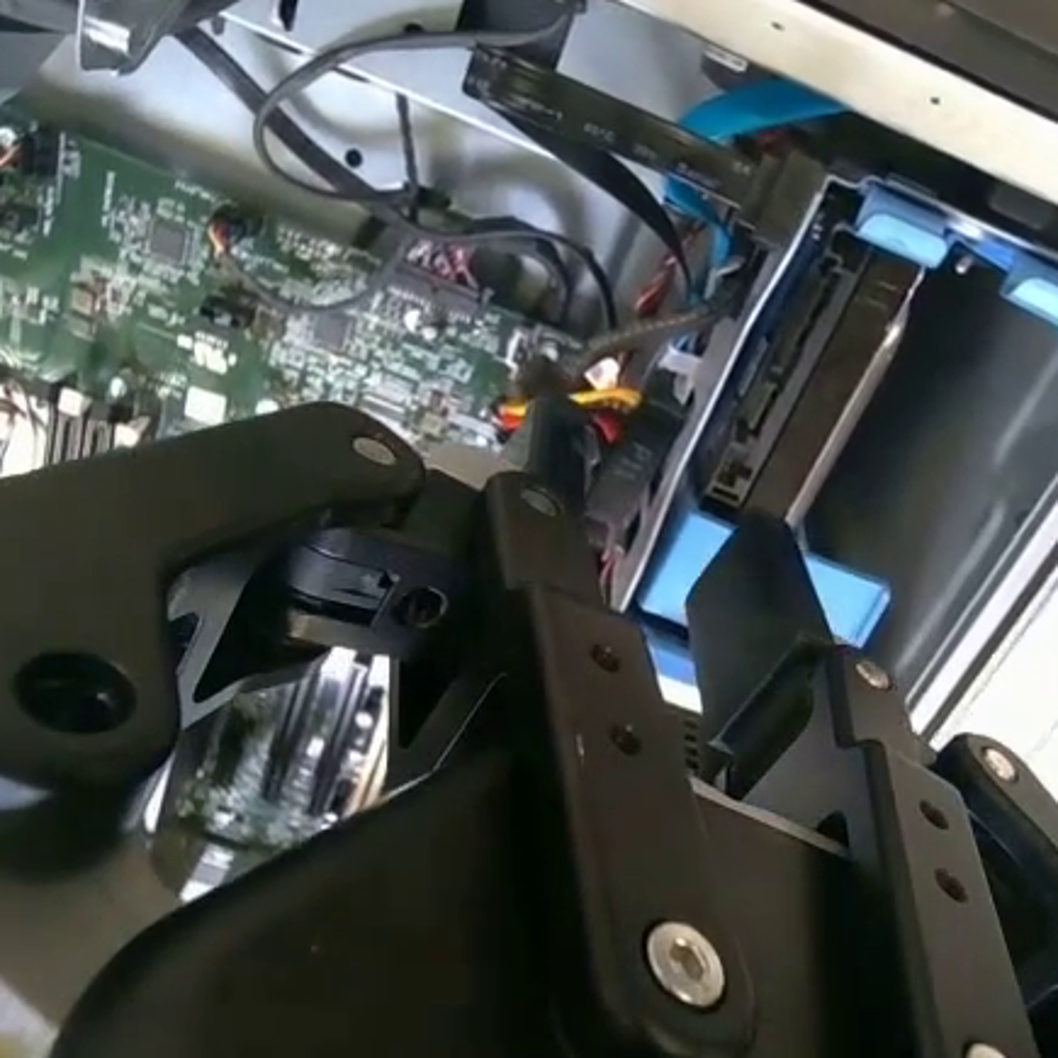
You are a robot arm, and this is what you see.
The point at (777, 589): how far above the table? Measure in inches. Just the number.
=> 8.2
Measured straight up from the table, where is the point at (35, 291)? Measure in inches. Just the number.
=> 0.0
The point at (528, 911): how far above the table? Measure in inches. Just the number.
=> 11.0
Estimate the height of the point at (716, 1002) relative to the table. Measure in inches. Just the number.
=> 11.3
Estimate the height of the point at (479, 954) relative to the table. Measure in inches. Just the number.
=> 11.2
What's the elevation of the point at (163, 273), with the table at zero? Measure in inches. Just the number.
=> 0.0
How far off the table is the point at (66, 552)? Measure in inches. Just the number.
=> 10.4
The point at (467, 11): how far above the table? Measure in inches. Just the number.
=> 3.6
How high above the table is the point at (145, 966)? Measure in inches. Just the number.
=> 11.5
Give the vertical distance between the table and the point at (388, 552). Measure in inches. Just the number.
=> 9.4
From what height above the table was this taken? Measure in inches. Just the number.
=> 13.0
